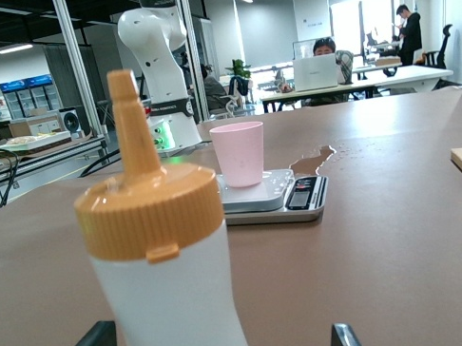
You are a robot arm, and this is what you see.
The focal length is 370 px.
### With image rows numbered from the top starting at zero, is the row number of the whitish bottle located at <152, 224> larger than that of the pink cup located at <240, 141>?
Yes

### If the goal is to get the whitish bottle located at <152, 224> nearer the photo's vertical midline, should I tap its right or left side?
Left

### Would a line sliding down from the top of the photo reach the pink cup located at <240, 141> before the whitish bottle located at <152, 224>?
Yes

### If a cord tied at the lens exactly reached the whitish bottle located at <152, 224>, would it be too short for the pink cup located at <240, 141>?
Yes

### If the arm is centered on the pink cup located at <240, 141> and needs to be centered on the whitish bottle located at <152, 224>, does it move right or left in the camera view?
Left

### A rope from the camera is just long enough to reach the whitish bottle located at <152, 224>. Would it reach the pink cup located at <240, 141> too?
No

